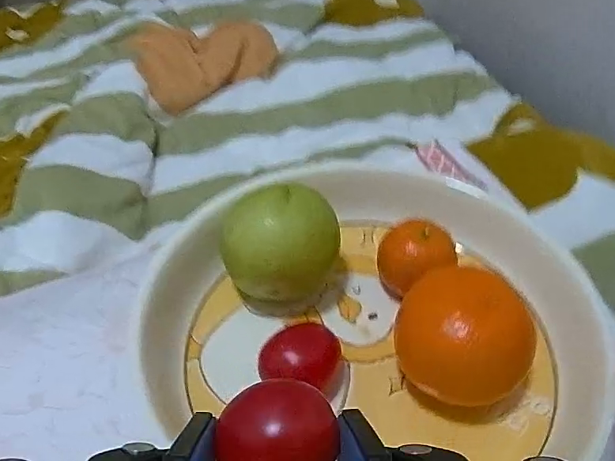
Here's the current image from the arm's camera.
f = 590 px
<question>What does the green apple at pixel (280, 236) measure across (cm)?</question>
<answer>roughly 5.1 centimetres</answer>
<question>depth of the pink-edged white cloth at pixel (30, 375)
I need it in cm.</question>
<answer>That's 25.1 centimetres.</answer>
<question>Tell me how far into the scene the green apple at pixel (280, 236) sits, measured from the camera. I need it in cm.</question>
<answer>Approximately 24.3 centimetres.</answer>
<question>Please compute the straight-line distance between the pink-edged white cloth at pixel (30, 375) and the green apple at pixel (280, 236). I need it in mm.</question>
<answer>Straight line: 129 millimetres.</answer>
